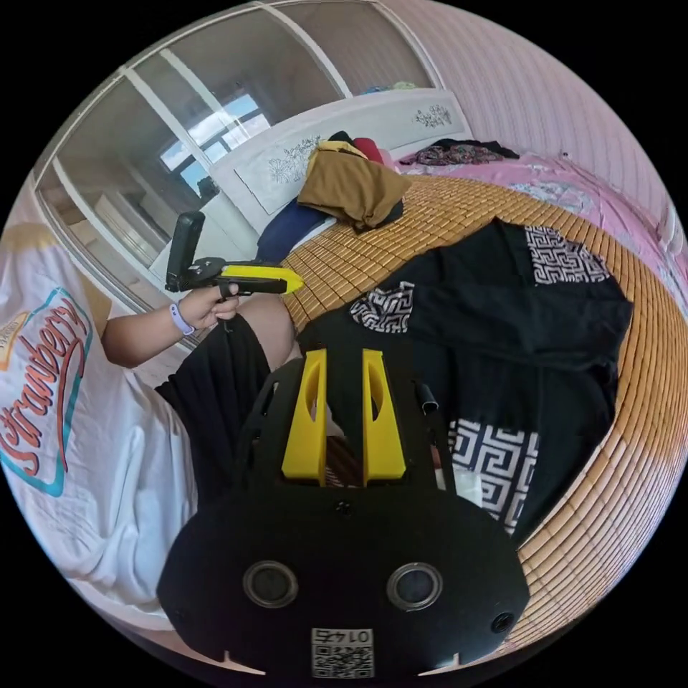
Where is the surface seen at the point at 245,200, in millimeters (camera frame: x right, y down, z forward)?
(-487, -733, 751)

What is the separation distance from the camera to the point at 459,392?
0.696ft

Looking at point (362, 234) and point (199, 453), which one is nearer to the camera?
point (199, 453)

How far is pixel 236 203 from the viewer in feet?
2.46

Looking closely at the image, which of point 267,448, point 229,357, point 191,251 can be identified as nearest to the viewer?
point 267,448

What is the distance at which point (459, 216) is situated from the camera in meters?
0.39

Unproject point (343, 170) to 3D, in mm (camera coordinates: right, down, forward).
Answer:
(-5, -528, 454)

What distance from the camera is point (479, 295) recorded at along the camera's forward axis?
258mm

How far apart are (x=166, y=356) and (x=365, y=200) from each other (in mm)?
1399

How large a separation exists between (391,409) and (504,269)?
35.6 cm

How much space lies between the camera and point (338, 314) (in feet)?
1.20

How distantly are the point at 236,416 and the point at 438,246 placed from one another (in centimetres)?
48.2

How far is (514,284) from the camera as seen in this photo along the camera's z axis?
0.25 metres

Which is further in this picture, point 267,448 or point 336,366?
point 336,366

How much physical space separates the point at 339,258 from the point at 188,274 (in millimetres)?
373

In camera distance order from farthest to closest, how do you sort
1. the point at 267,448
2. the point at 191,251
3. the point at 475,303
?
the point at 475,303, the point at 191,251, the point at 267,448

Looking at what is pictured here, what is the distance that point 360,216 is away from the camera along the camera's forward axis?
0.50m

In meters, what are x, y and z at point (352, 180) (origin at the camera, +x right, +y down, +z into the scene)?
(0.022, -0.491, 0.460)

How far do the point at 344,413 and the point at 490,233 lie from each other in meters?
0.45

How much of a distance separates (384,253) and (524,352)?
342 mm

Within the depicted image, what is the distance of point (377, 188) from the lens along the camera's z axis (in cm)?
45.3

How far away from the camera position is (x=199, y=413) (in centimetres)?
25.3

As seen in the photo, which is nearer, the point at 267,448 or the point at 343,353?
the point at 267,448
